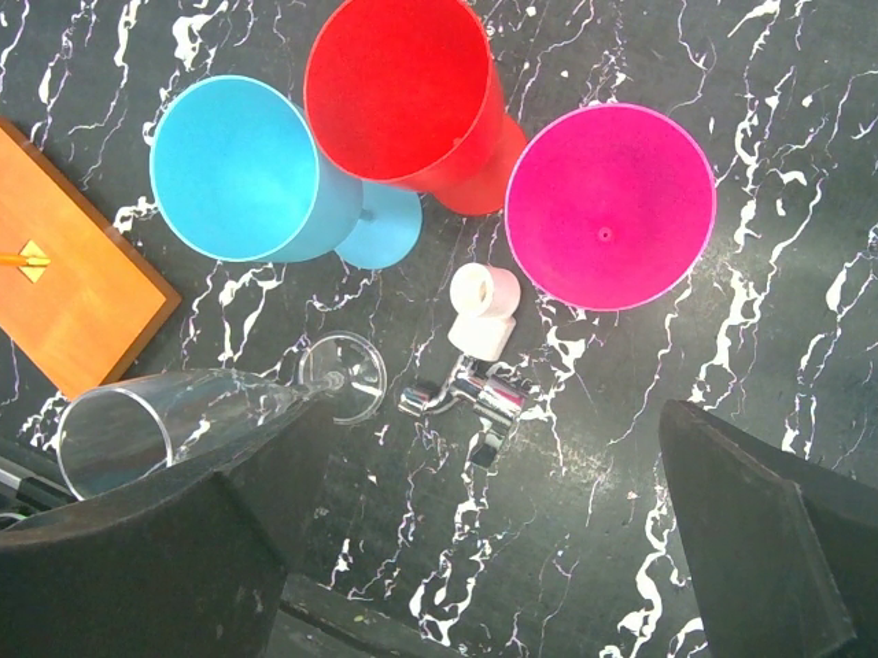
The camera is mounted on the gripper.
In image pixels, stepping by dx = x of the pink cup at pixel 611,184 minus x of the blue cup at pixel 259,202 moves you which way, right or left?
right
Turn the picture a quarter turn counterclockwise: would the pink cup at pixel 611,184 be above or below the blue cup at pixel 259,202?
above
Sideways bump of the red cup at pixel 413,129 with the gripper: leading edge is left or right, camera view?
left
